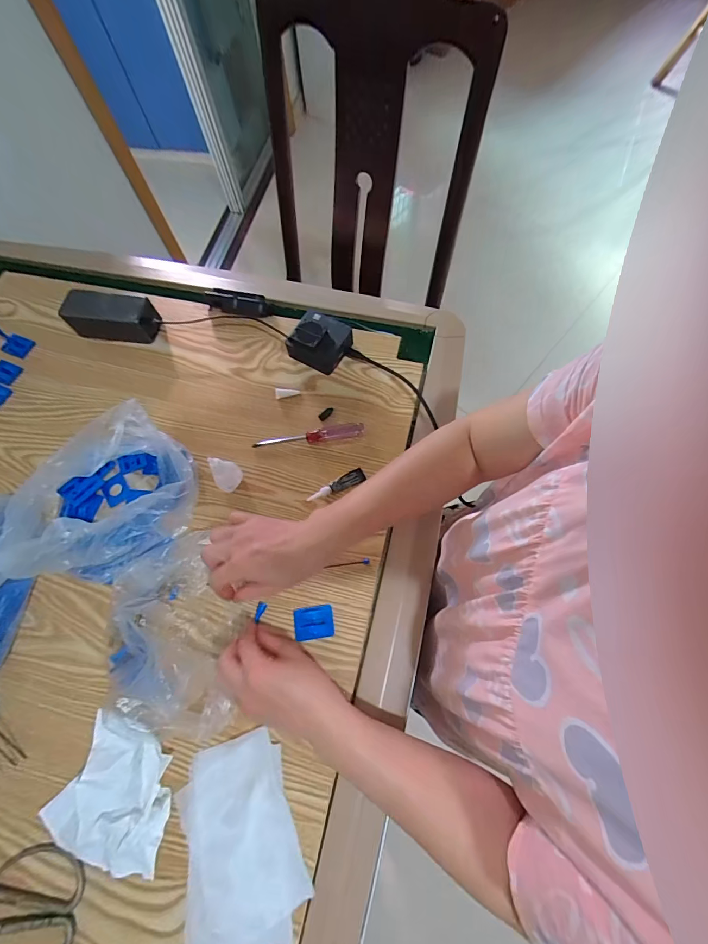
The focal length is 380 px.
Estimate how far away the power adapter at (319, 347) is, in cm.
56.1
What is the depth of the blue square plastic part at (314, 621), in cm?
43.8
